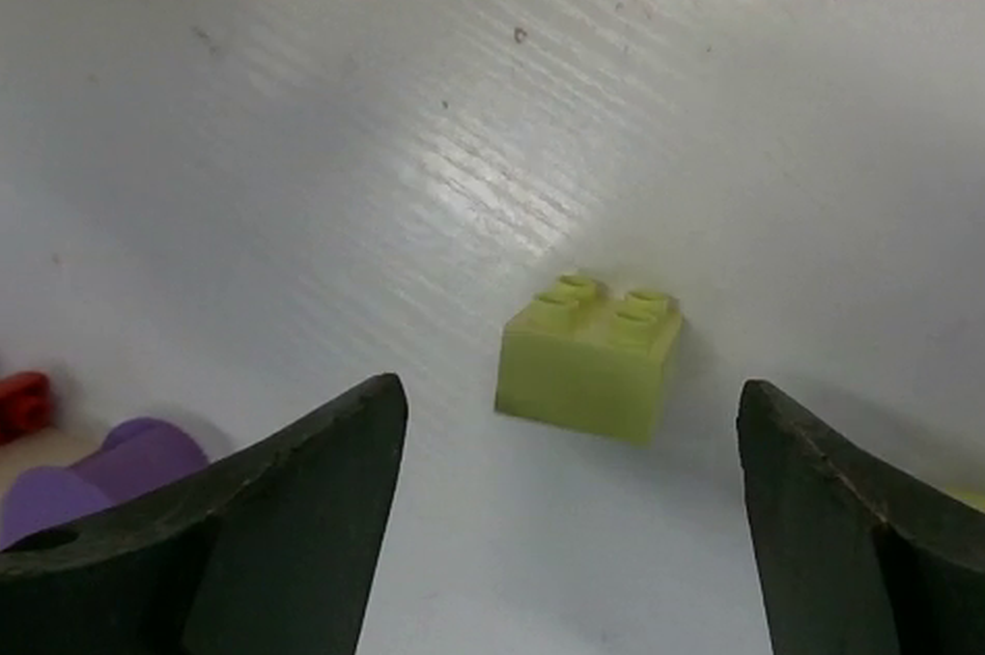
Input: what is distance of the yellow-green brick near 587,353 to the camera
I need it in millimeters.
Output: 155
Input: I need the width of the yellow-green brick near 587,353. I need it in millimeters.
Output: 33
